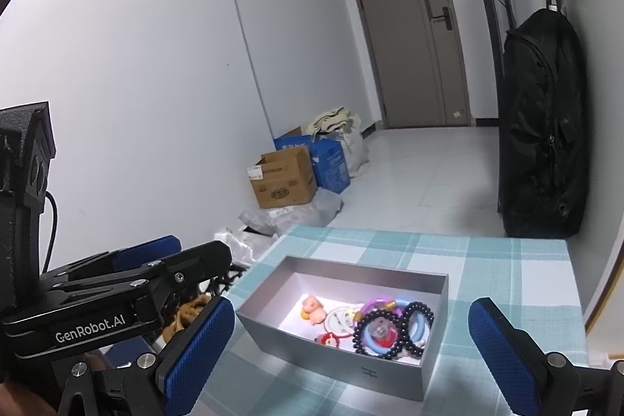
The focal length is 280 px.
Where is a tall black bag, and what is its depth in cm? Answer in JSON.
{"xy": [542, 92], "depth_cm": 31.7}
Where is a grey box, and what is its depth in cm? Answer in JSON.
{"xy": [354, 284], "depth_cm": 28.5}
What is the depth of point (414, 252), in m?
0.365
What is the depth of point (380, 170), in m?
1.742
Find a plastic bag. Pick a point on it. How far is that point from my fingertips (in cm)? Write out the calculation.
Where the fingertips would meet: pixel (354, 294), depth ~ 12.9 cm
Plastic bag: pixel (273, 222), depth ~ 118.3 cm
Forward = object depth - fingertip depth = 118.3 - 12.9 = 105.4 cm
Right of the fingertips ~ -34.3 cm
Down from the fingertips ~ -1.2 cm
Total distance = sqrt(forward**2 + right**2 + down**2) = sqrt(105.4**2 + (-34.3)**2 + (-1.2)**2) = 110.8 cm
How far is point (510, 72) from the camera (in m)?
0.399
